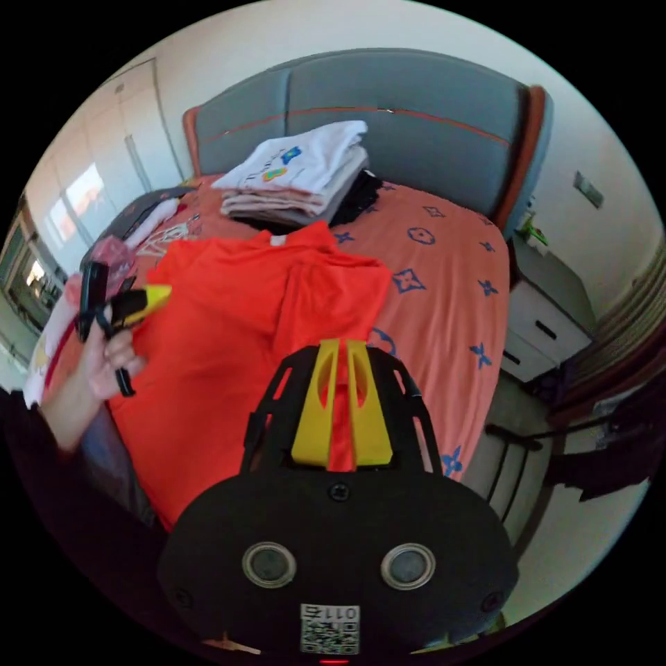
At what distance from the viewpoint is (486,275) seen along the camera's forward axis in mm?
317

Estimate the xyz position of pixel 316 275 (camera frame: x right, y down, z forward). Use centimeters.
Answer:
(-3.0, -10.3, 30.2)

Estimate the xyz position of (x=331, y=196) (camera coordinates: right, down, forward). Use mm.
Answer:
(-7, -285, 329)

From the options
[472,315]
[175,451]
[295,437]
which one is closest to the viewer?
[295,437]

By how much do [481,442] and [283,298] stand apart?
3.084ft

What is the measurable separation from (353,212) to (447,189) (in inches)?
14.86

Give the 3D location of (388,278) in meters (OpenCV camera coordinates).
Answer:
(0.084, -0.096, 0.292)

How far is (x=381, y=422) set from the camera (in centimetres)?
6.9

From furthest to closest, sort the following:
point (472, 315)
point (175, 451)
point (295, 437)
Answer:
point (472, 315)
point (175, 451)
point (295, 437)

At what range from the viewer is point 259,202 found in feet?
1.202

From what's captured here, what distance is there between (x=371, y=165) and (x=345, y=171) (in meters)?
0.348

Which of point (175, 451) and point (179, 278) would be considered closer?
point (175, 451)

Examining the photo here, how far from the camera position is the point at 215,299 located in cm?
31.9

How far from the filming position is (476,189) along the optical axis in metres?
0.406

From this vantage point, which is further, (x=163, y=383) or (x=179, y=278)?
(x=179, y=278)

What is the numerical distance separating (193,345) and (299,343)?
0.608ft

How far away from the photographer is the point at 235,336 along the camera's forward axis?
27.9 centimetres

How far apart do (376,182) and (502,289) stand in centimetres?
39.8

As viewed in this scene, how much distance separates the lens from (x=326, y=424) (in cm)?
6.9

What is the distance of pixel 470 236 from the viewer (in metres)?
0.381

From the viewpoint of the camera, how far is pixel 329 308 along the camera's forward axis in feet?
0.936

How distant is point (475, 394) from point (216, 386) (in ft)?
1.180
